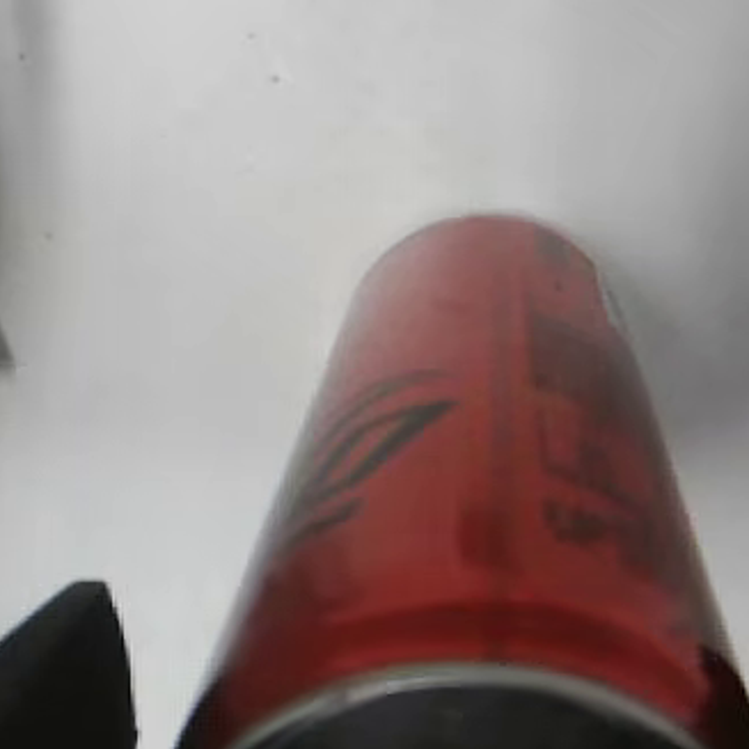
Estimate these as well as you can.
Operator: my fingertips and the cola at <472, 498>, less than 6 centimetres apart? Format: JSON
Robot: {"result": true}
